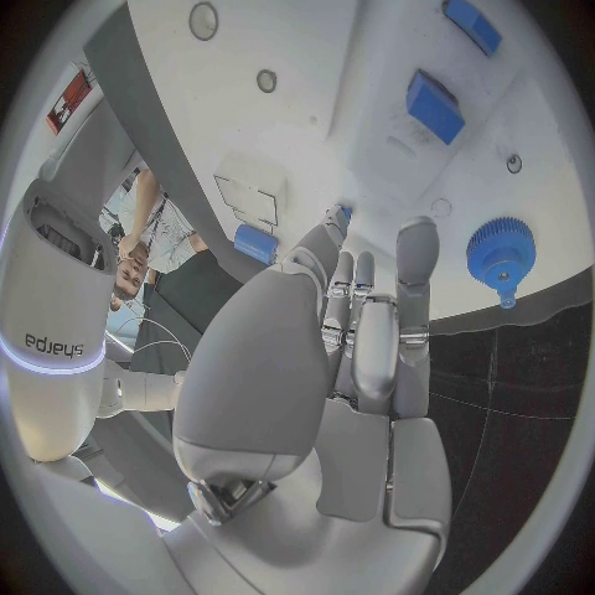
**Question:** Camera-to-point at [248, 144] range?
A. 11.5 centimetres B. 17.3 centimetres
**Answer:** A

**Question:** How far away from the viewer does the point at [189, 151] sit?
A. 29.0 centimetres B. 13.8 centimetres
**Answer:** B

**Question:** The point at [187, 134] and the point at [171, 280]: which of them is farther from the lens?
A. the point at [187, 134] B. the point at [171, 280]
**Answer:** B

